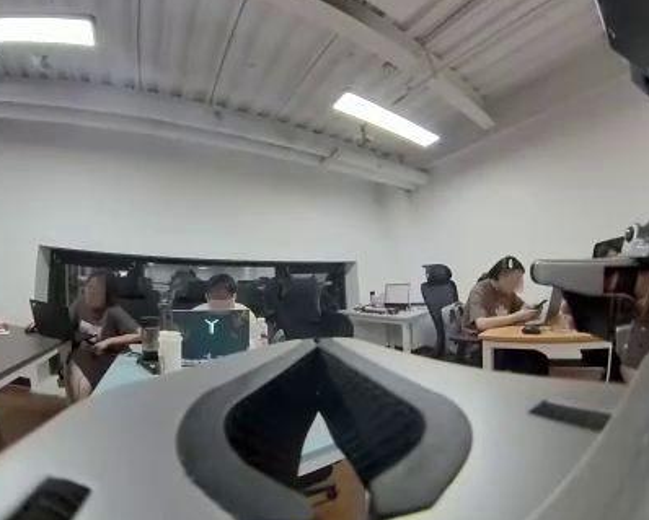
the surface at (209, 147) vs the surface at (450, 256), which is further away
Reply in plain English. As for the surface at (209, 147) and the surface at (450, 256), the farther away is the surface at (450, 256).
What depth does the camera see the surface at (180, 229) at? Reply in plain English. The surface at (180, 229) lies at roughly 2.14 m from the camera.
Please determine how far apart the surface at (180, 229) and the surface at (268, 186) are. Reply in plain English. Going straight from the surface at (180, 229) to the surface at (268, 186) covers 1.08 m.
Tell me if the surface at (268, 186) is nearer to the camera than 5 m. Yes.
Distance of the surface at (209, 147) relative to the surface at (450, 256)? Reply in plain English. A straight line from the surface at (450, 256) to the surface at (209, 147) would be 3.12 m long.
What's the depth to the surface at (106, 204)? Reply in plain English. The distance between the camera and the surface at (106, 204) comes out to 1.73 m.
Can you tell how far the surface at (203, 248) is from the camera? Reply in plain English. From the viewpoint of this photo, the surface at (203, 248) is 2.27 m away.
